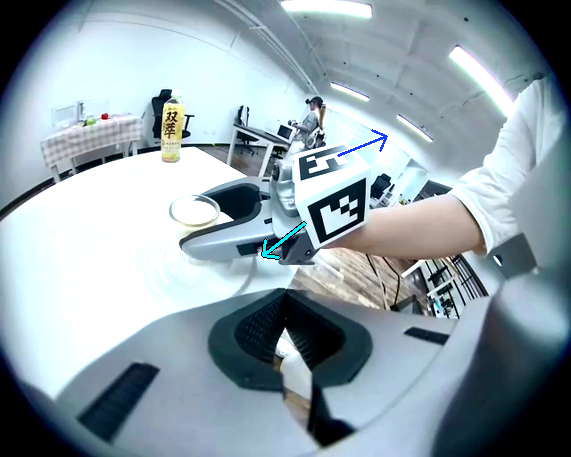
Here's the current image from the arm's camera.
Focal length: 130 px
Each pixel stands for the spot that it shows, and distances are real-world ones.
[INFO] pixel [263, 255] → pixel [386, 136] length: 207.7 inches
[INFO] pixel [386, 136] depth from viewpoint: 125.6 inches
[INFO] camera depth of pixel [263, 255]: 8.7 inches
